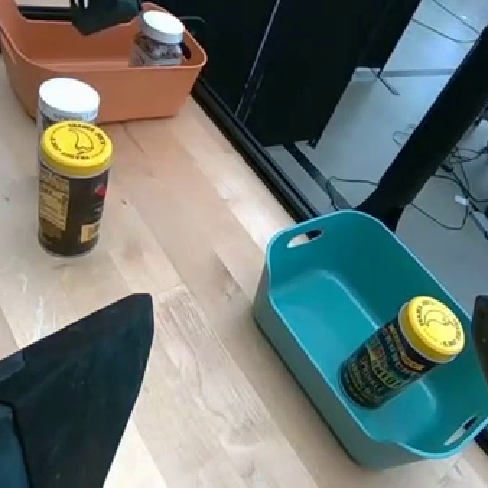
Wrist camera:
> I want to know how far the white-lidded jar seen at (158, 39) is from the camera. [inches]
Around 19.3 in.
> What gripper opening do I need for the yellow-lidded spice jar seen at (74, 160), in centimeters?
Around 4.8 cm.
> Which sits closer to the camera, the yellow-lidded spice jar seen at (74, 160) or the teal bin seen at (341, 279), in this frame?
The yellow-lidded spice jar.
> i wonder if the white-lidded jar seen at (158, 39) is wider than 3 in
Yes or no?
No.
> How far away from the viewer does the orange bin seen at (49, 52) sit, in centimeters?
Around 54.1 cm.
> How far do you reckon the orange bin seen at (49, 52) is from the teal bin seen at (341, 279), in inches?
Around 16.6 in.
